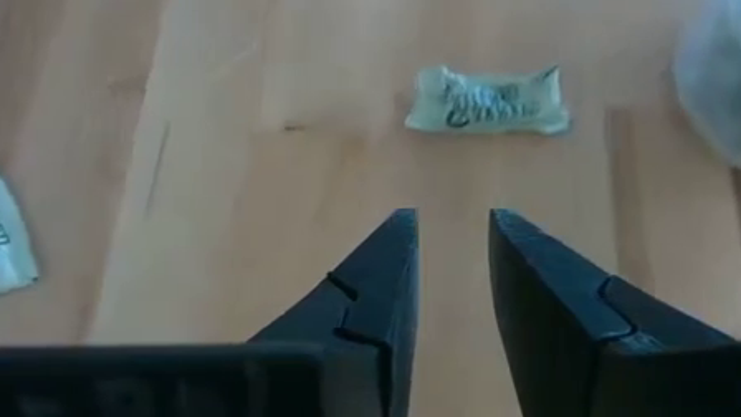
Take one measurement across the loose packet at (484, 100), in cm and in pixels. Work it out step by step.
Physical span ≈ 5.4 cm
Opposite edges: (414, 100), (563, 100)
Apparent span = 563 − 414 = 149 px
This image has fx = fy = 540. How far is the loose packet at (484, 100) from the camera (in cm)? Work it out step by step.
Distance = focal length × physical span ÷ apparent span = 540 × 5.4 ÷ 149 = 19.6 cm
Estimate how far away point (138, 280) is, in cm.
18.4
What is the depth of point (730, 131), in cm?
17.9
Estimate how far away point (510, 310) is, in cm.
8.8
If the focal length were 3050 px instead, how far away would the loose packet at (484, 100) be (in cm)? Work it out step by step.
Distance = focal length × physical span ÷ apparent span = 3050 × 5.4 ÷ 149 = 110.5 cm
